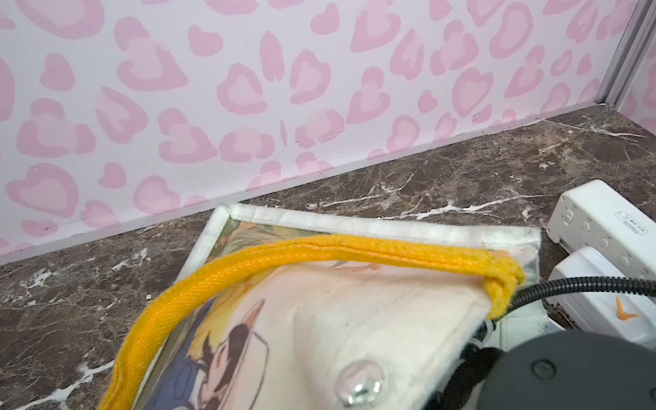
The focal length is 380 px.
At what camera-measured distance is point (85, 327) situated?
0.415 m

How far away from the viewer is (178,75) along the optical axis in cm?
47.3

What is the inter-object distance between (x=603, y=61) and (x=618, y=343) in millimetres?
749

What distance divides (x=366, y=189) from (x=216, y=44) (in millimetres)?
250

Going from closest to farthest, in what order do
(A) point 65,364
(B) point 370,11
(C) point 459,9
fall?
(A) point 65,364, (B) point 370,11, (C) point 459,9

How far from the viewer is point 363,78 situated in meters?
0.547

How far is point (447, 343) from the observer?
87 mm

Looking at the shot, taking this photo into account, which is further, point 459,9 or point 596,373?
point 459,9

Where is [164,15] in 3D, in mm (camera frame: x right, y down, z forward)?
(-171, -185, 435)

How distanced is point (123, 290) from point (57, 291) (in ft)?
0.256

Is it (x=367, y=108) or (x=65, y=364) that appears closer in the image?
(x=65, y=364)

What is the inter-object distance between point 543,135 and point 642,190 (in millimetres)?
161

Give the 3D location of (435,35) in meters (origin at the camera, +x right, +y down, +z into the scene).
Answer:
(0.150, -0.216, 0.543)

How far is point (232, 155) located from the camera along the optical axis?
0.551 metres

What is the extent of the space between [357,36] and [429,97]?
15.4 centimetres

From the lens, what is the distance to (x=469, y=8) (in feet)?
1.763

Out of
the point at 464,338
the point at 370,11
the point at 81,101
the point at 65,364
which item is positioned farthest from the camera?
the point at 370,11

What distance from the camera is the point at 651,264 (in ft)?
1.105

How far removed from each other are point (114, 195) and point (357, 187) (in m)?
0.327

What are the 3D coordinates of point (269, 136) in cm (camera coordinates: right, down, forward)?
(-8.1, -8.7, 55.3)

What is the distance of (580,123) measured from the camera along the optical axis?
24.85 inches

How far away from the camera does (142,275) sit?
1.511 ft
